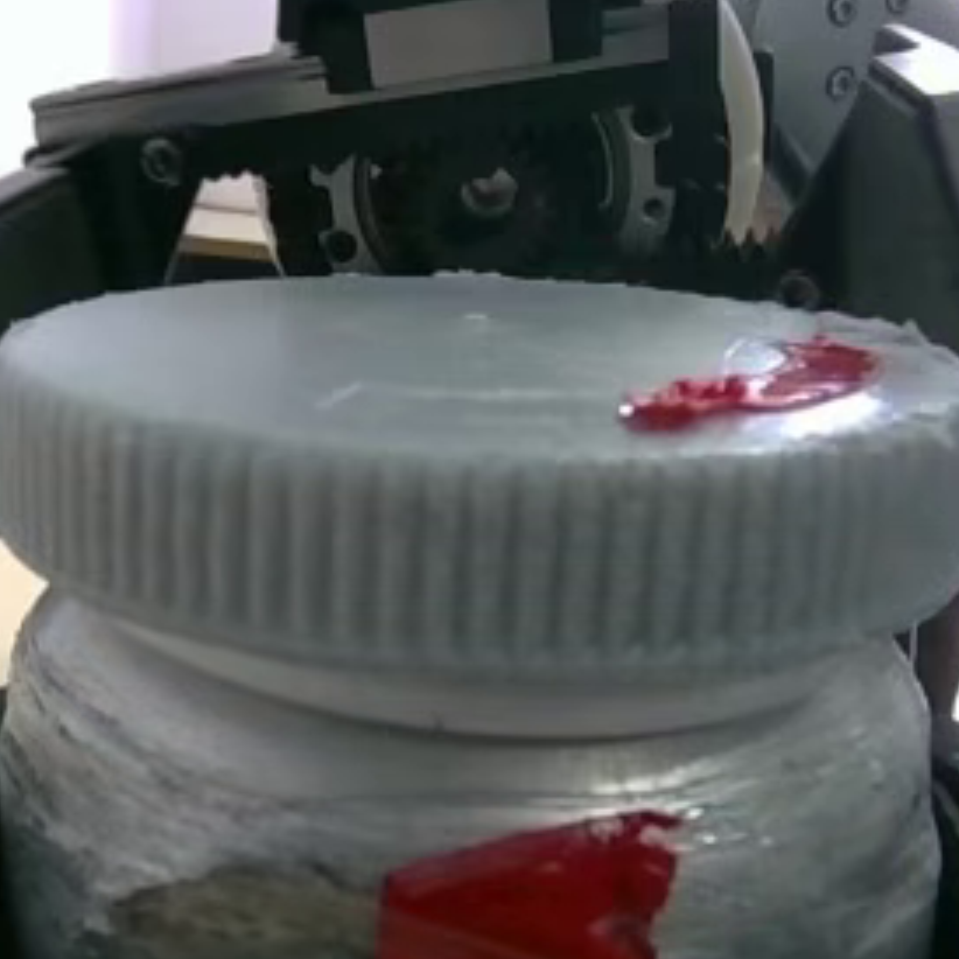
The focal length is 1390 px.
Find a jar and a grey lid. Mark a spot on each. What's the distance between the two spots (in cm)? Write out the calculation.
Jar: pixel (467, 740), depth ~ 6.1 cm
Grey lid: pixel (344, 470), depth ~ 5.7 cm
Offset in the image plane ~ 1.3 cm
Depth offset = 6.1 - 5.7 = 0.4 cm
Total distance = sqrt(offset in the image plane**2 + depth offset**2) = sqrt(1.3**2 + 0.4**2) = 1.4 cm
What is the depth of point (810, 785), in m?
0.066
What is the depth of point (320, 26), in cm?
14.6
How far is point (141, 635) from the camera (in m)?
0.066
